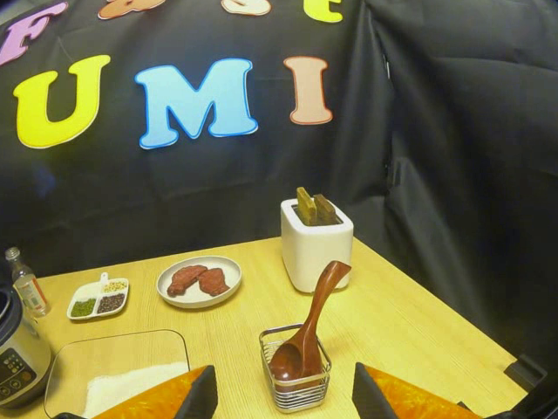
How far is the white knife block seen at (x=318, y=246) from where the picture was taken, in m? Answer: 0.52
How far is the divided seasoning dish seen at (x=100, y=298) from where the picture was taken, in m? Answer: 0.53
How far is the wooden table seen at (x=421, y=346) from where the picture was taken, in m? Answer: 0.38
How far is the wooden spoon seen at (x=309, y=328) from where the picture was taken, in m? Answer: 0.32
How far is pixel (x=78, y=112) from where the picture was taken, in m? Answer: 0.62
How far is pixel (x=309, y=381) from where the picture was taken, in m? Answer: 0.26
